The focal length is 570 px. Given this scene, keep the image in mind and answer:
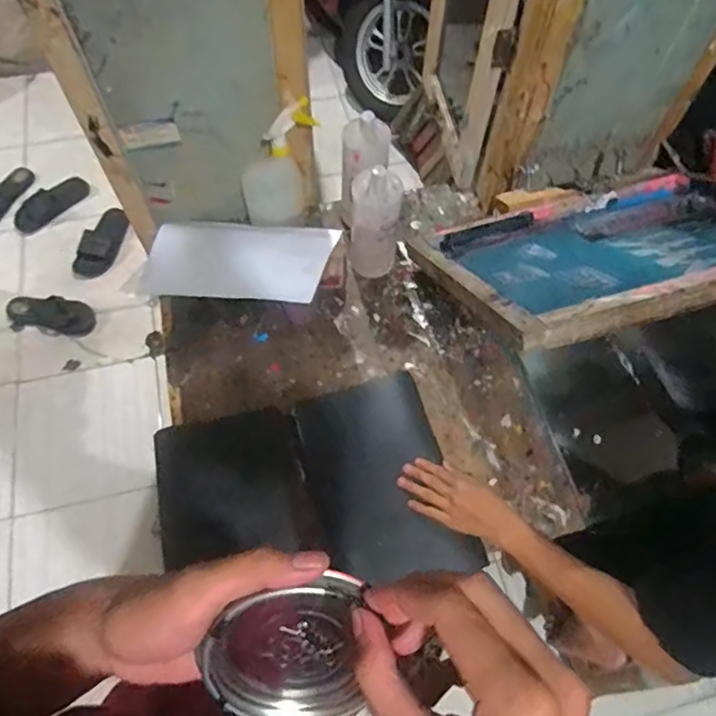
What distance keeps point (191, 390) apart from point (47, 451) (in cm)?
90.8

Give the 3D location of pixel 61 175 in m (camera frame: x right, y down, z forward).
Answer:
(-1.042, -0.640, 1.998)

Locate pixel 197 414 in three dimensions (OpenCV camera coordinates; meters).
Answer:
(-0.268, 0.095, 0.950)

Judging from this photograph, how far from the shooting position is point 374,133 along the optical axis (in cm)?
94.8

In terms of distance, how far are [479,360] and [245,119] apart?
0.572 meters

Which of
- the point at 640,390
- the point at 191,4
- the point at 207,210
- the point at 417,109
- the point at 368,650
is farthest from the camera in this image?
the point at 417,109

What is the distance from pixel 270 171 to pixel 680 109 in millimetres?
863

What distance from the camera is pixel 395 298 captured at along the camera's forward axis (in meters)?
1.064

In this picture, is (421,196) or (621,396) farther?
(621,396)

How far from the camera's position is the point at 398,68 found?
2.105 metres

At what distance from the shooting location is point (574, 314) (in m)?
0.665

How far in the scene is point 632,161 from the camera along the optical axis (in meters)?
1.271

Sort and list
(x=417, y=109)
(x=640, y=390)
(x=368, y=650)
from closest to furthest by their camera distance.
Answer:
(x=368, y=650), (x=640, y=390), (x=417, y=109)

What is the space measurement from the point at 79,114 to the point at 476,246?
68.9cm

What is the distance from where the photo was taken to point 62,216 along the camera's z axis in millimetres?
1944

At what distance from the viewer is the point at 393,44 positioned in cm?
203.2

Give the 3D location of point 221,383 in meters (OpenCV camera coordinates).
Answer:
(-0.234, 0.043, 0.978)

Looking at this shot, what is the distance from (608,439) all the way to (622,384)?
140 millimetres

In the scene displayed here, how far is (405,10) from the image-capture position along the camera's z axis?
1.947 metres

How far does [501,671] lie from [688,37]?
4.000ft

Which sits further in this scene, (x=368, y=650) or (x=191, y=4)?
(x=191, y=4)

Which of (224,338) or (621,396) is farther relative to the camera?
(621,396)

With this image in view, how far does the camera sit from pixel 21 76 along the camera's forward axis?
2313mm
